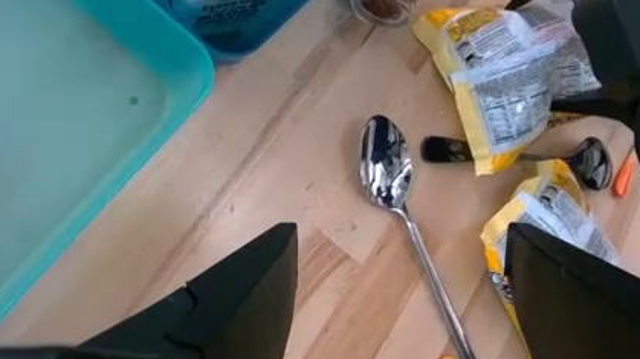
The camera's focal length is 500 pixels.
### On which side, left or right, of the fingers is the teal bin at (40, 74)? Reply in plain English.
The teal bin at (40, 74)? left.

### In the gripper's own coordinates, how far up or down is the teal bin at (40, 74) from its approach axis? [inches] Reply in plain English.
Roughly 0.4 in up.

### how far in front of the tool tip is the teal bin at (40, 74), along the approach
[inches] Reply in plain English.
That'd be 5.8 in.

